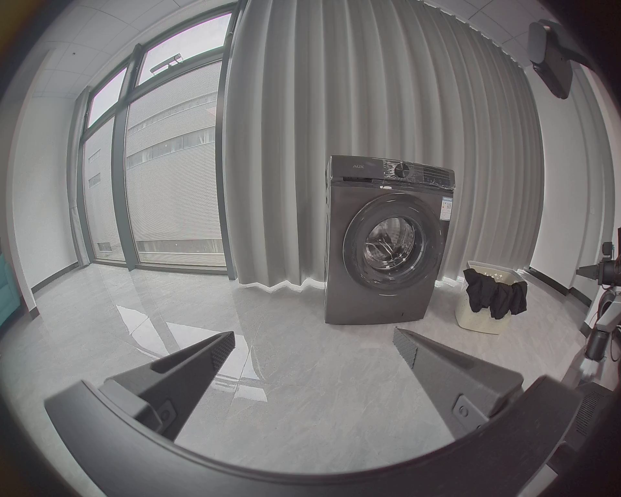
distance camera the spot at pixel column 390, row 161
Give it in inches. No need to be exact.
24 in
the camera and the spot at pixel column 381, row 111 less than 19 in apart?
Nope
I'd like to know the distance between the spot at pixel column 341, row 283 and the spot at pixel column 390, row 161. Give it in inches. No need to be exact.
23 in
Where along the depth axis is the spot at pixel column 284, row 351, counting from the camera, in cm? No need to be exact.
71 cm
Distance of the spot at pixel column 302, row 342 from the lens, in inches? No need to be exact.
30 in
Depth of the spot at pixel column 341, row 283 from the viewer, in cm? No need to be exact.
78 cm
